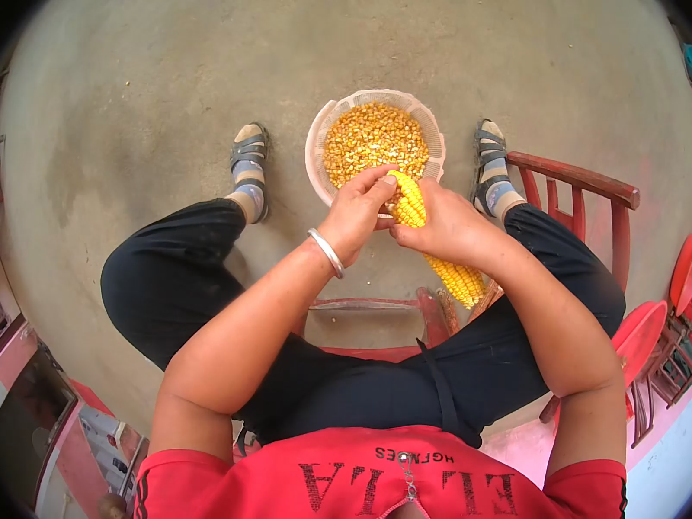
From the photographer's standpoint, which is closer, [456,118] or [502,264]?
[502,264]

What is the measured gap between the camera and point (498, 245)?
0.714 feet

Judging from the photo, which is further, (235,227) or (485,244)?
(235,227)

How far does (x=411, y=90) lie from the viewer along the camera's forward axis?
51.5cm

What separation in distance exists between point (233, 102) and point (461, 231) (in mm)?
600

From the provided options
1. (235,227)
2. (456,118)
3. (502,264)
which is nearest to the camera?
(502,264)

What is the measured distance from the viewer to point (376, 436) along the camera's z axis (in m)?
0.20

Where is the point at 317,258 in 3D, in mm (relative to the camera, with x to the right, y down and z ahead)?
(-27, -1, 253)

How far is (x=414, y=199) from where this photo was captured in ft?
0.96

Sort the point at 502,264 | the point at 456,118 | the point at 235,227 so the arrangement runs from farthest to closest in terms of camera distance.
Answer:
the point at 456,118 → the point at 235,227 → the point at 502,264

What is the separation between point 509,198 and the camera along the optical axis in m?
0.47

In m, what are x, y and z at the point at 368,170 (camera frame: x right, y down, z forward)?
(0.027, -0.108, 0.311)

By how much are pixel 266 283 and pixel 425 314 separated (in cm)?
48.1

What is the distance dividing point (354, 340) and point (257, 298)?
0.63 metres

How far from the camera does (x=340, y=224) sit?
257 millimetres

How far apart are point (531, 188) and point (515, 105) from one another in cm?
22.8

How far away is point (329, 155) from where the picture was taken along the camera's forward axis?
0.56 m

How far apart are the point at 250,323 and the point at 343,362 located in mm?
171

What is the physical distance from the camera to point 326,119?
0.49 m

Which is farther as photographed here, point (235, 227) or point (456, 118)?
point (456, 118)

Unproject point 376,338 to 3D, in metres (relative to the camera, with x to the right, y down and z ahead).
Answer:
(0.099, 0.256, 0.829)

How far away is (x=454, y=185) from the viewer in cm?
60.7

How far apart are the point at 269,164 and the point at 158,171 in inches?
13.89
